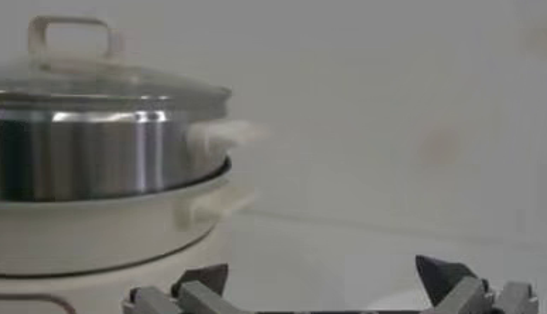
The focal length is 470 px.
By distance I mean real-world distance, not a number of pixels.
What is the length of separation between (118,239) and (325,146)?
0.447 m

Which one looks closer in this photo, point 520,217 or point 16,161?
point 16,161

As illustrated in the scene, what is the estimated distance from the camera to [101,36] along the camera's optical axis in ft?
2.621

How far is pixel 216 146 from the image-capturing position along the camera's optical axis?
39.2 centimetres

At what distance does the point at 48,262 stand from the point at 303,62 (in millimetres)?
496

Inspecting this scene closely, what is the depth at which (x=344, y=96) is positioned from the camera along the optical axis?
73.4 centimetres

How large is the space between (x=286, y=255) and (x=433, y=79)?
0.346 metres

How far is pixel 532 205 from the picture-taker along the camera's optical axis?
0.703 metres

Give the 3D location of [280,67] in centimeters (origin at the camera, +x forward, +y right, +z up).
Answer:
(74.6, 1.3, 14.3)

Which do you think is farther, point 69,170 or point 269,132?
point 269,132

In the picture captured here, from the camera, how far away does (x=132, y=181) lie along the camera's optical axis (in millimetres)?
360

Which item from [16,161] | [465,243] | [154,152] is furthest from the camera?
[465,243]

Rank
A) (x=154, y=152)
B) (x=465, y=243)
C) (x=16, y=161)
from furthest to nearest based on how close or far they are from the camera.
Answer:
(x=465, y=243)
(x=154, y=152)
(x=16, y=161)

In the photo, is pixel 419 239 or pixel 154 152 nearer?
pixel 154 152

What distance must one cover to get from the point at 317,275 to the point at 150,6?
509 mm

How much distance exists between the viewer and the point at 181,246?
41.1 centimetres

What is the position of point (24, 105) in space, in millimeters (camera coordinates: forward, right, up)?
(324, -167, 35)

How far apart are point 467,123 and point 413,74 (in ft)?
0.370

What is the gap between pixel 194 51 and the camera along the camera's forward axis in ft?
2.531

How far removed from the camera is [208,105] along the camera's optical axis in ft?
1.346

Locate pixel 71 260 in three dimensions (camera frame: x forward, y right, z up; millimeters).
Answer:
(355, -150, -78)

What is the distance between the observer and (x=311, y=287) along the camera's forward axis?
1.752 feet

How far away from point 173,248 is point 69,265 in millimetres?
82
